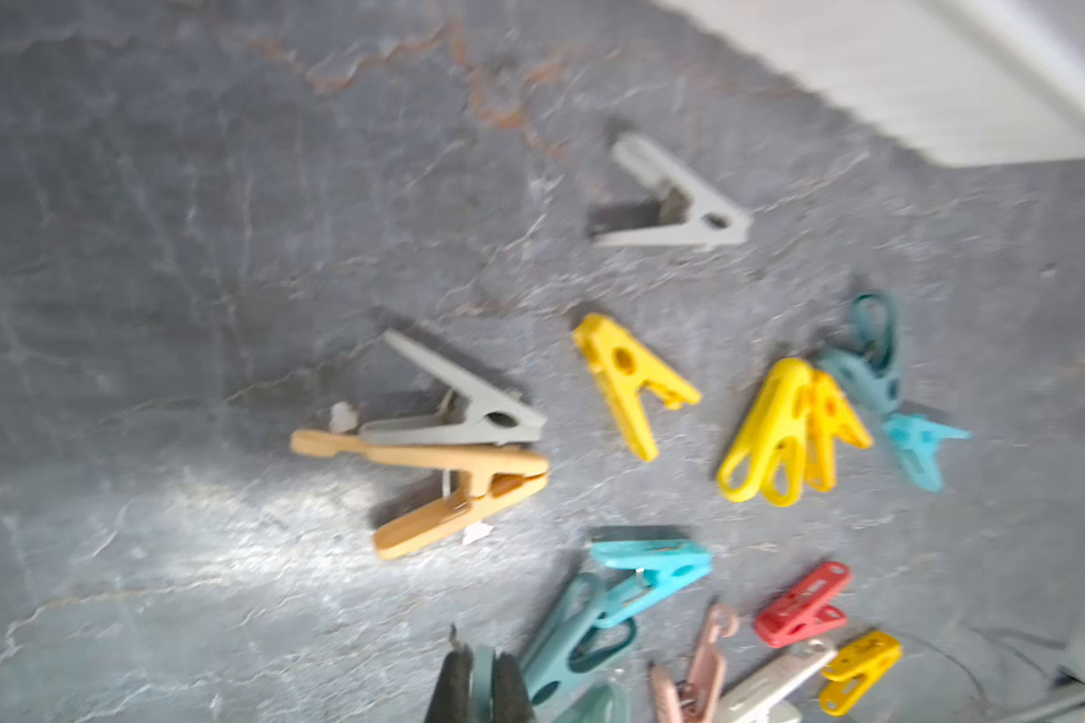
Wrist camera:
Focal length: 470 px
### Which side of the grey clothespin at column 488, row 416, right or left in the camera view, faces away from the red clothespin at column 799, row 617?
Left

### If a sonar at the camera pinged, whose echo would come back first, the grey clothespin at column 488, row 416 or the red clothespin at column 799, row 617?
The grey clothespin

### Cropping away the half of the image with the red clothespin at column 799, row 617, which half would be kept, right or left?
Left

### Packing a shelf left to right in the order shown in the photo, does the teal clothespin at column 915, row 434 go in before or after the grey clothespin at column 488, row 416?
After

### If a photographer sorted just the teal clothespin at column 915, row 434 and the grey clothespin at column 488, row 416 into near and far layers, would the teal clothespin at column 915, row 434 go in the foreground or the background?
The background

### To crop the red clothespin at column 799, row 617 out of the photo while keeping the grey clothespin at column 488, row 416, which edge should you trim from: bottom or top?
Bottom

